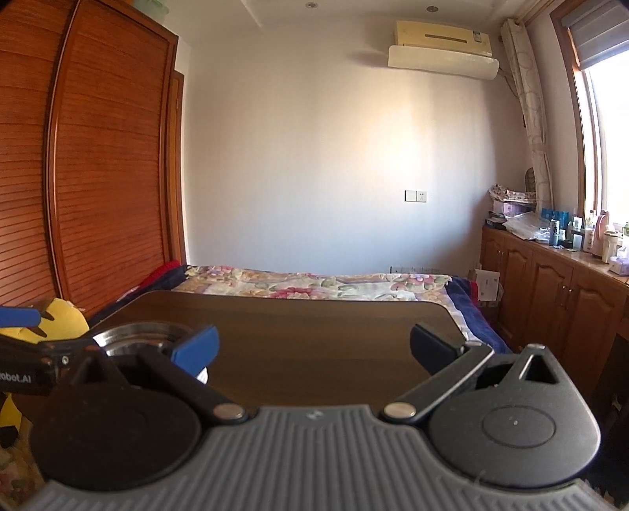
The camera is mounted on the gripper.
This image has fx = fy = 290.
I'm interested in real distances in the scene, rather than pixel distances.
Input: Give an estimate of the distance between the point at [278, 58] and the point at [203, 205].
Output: around 138.8cm
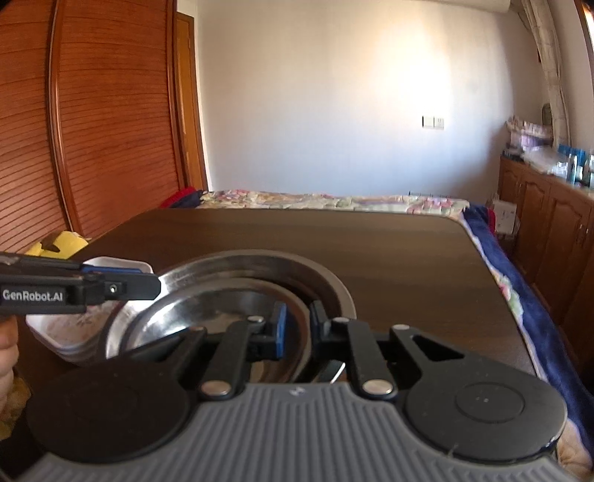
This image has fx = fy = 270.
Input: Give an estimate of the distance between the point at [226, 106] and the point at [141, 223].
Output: around 193.8cm
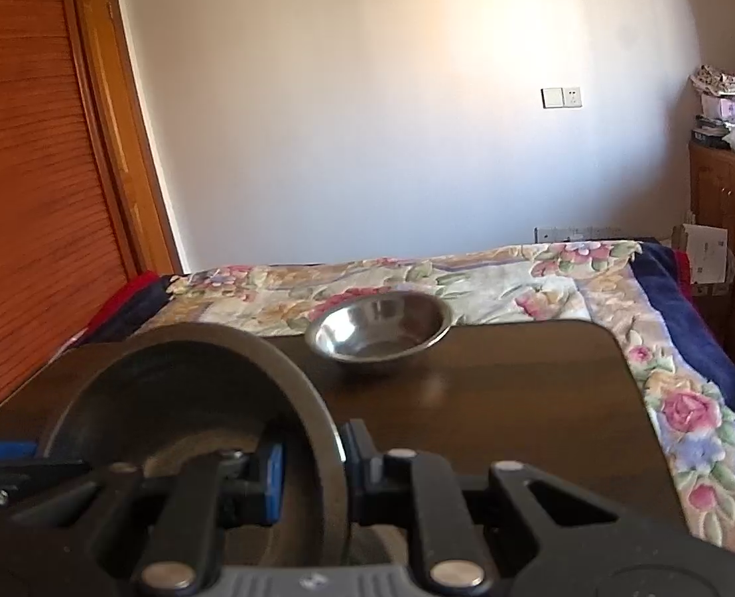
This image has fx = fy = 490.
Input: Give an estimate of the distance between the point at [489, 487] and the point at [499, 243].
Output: around 209.0cm
